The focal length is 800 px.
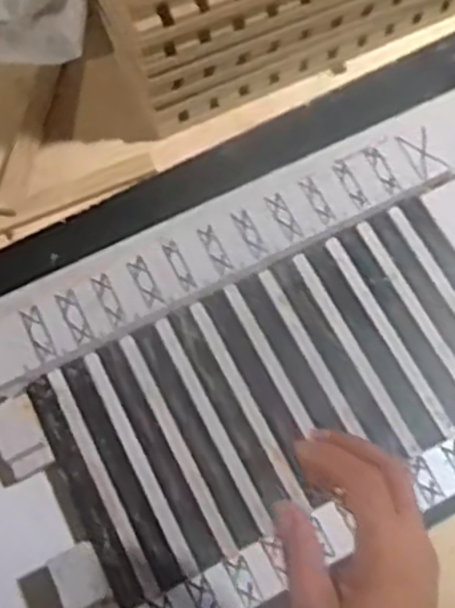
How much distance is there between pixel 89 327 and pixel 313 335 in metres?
0.177

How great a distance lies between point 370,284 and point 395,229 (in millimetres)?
55

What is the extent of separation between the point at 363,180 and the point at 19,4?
14.39 inches

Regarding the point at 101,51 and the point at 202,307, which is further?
the point at 101,51

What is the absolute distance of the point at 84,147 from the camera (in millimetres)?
737

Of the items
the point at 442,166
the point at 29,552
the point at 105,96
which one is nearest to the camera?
the point at 29,552

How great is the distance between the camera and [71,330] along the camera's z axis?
2.029 ft

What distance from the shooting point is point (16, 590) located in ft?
1.946

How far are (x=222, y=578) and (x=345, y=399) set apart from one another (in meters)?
0.161

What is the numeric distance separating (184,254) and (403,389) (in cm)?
20.3

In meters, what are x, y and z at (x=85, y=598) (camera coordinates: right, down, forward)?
(-0.097, 0.202, 0.561)

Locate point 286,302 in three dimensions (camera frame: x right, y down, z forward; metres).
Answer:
(0.048, -0.001, 0.652)

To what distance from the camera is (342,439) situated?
1.486 ft

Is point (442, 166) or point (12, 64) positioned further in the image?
point (12, 64)

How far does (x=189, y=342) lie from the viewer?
643mm

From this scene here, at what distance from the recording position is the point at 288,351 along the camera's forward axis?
0.638m

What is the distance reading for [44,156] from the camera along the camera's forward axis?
72.9 cm

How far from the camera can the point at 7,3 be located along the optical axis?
2.452 ft

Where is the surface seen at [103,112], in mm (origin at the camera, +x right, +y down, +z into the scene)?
(-116, -180, 747)

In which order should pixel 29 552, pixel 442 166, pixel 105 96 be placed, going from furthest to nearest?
pixel 105 96 → pixel 442 166 → pixel 29 552

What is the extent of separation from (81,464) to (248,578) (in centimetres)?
14.9

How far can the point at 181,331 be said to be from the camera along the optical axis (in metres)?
0.645

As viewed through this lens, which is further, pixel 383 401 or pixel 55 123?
pixel 55 123
